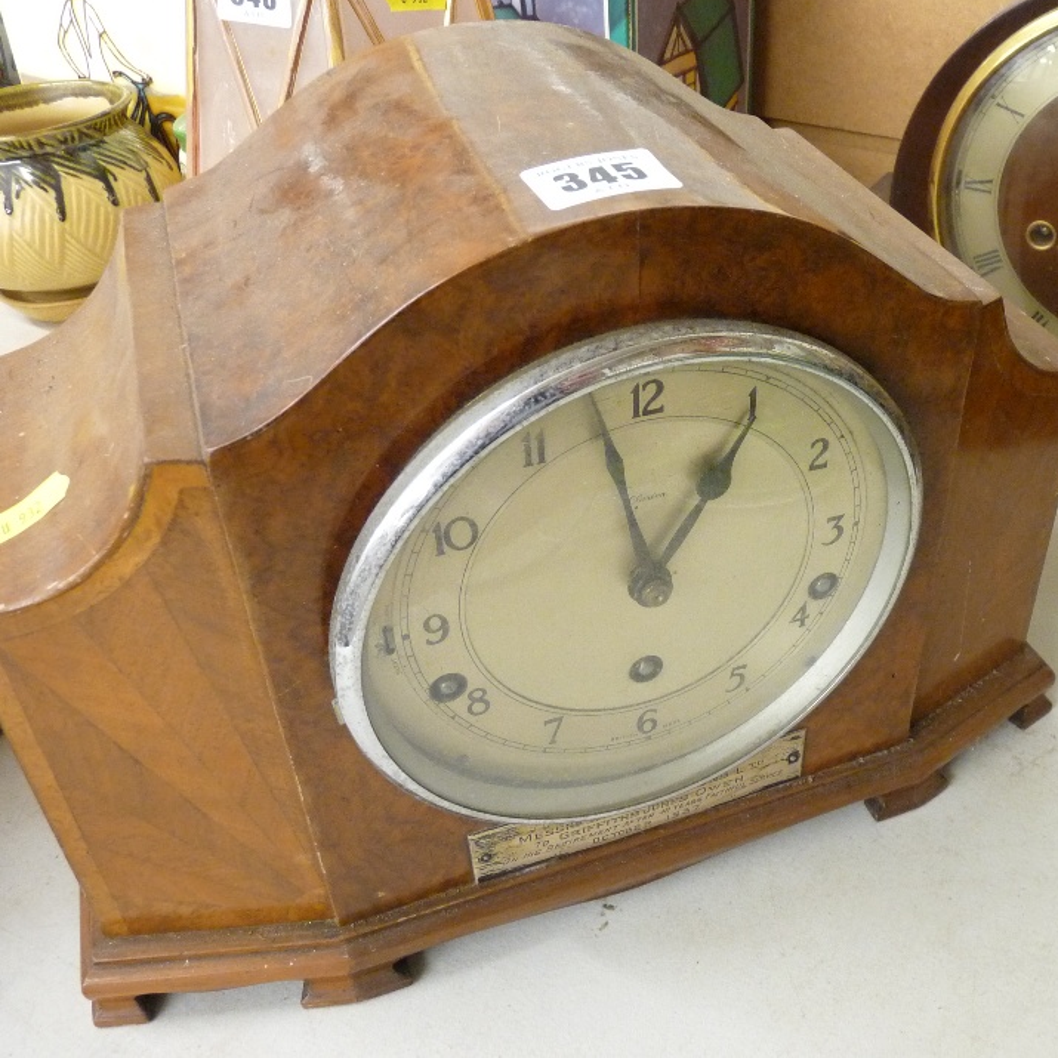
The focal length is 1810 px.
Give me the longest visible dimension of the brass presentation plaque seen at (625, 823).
3.7 inches.

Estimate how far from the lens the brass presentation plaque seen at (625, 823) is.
19.4 inches.

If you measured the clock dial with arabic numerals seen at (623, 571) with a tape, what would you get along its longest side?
6.1 inches.

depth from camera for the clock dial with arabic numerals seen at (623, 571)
17.8 inches.

